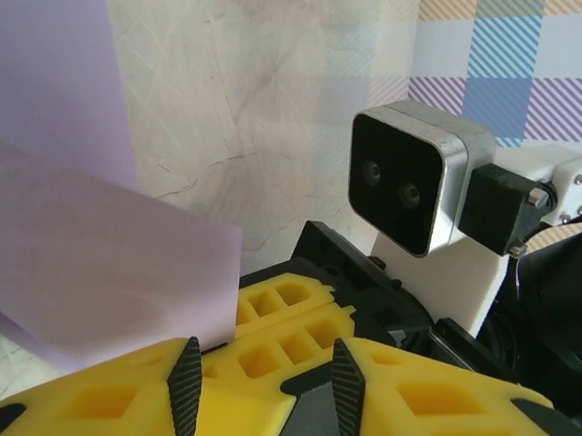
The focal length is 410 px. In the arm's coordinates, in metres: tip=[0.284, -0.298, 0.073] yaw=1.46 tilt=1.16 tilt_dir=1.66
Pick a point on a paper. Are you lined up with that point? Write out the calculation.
Paper: pixel (59, 265)
Going straight down, the gripper lands at: (98, 312)
Offset right in the picture ≈ -0.008 m
Offset up in the picture ≈ 0.016 m
Picture right, in the arm's axes = (cos(yaw), sin(yaw)) = (cos(1.46), sin(1.46)) = (0.111, 0.994)
Picture up, in the arm's axes = (-sin(yaw), cos(yaw)) = (-0.994, 0.111)
Move = offset right * picture right + offset up * picture up = -0.008 * (0.111, 0.994) + 0.016 * (-0.994, 0.111) = (-0.017, -0.006) m
Goal = tip + move = (0.284, -0.298) + (-0.017, -0.006) = (0.267, -0.304) m
Distance to move = sqrt((-0.017)^2 + (-0.006)^2) = 0.018 m
Lined up (within 0.02 m)? 0.018 < 0.02, so yes
